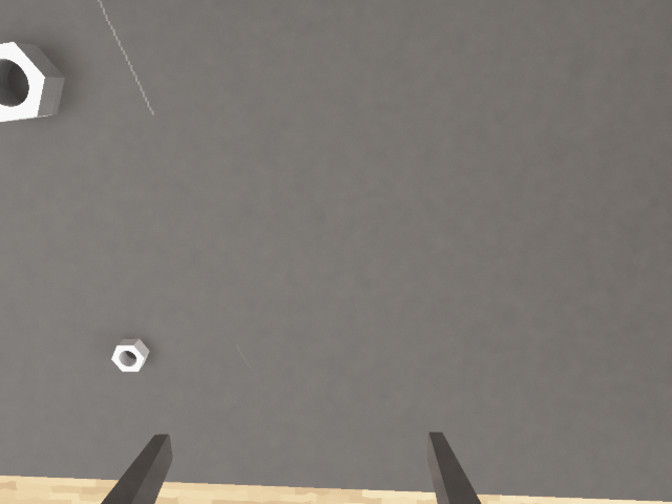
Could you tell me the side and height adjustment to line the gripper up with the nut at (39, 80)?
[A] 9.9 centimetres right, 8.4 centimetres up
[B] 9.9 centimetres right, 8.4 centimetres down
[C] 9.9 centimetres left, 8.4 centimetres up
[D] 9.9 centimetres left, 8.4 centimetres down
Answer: C
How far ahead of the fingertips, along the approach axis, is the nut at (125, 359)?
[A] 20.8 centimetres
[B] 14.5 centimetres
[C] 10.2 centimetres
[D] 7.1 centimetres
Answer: C
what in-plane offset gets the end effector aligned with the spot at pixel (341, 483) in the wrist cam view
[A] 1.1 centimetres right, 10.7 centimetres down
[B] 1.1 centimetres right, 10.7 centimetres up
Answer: A
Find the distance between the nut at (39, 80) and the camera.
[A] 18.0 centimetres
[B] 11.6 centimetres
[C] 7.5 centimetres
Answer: A
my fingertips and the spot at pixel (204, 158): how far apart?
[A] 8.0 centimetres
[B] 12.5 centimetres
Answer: B
